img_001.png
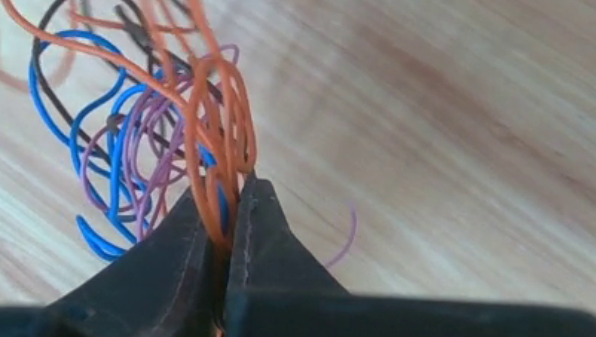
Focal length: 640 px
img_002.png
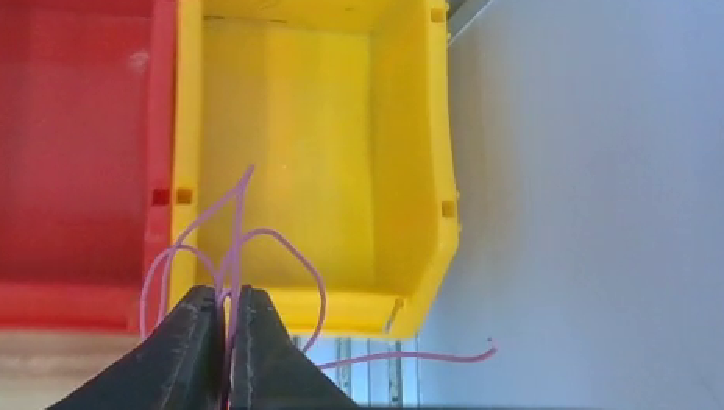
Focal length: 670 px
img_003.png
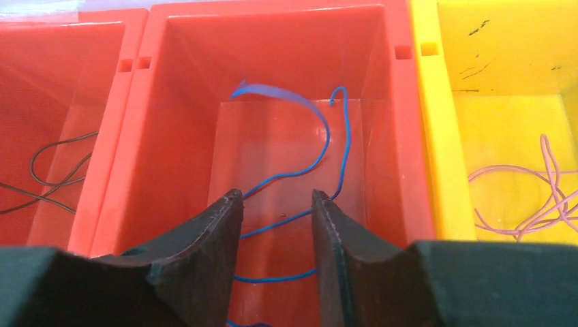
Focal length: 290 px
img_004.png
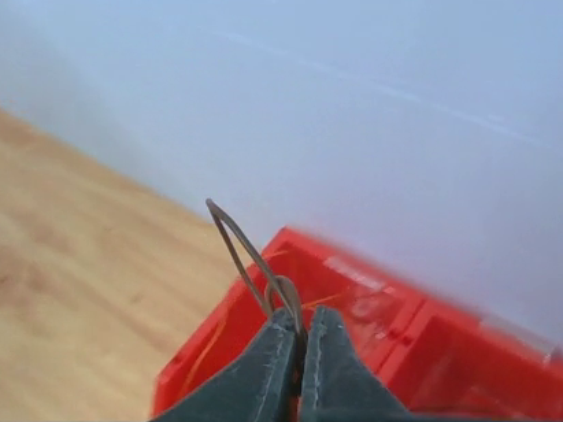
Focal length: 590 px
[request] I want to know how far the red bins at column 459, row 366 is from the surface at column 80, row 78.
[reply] 37.9 centimeters
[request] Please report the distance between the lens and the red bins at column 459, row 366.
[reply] 39.4 centimeters
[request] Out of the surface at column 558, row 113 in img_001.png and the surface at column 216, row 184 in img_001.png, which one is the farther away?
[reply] the surface at column 558, row 113 in img_001.png
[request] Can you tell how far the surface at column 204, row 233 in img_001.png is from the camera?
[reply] 10.8 centimeters
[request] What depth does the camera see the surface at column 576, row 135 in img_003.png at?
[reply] 16.9 centimeters
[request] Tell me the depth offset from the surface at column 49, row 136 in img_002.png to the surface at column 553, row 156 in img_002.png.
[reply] -4.8 centimeters
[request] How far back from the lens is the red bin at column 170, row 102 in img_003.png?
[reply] 14.3 centimeters
